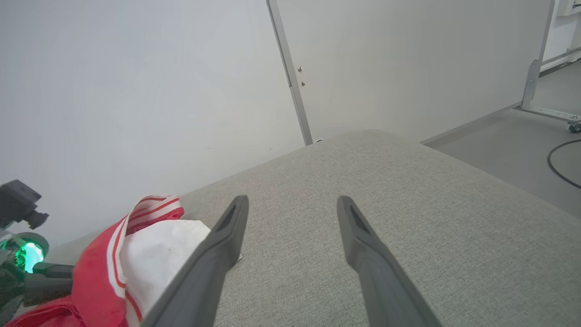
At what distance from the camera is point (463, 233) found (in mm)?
212

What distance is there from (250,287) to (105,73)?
0.51m

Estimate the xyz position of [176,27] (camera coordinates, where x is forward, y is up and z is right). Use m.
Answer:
(0.456, 0.279, -0.232)

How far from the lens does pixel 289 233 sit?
26.2 centimetres

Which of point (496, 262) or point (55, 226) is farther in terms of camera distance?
point (55, 226)

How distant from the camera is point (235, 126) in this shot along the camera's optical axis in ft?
1.90

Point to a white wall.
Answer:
(136, 91)

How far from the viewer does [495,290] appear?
0.544 feet

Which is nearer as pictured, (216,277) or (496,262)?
(216,277)

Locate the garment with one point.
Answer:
[150, 254]

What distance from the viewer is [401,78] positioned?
70.3 cm

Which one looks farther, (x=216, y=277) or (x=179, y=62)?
(x=179, y=62)

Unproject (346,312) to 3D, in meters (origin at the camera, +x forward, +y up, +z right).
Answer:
(0.180, -0.122, 0.046)

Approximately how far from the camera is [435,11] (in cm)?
65.2

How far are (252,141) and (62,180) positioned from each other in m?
0.45

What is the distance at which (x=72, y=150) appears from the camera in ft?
1.59

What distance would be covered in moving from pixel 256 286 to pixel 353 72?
1.995 ft

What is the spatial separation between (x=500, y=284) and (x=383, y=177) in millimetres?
165

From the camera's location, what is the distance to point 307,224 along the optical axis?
26.7 centimetres

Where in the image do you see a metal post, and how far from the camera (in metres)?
[290,77], 0.579 metres
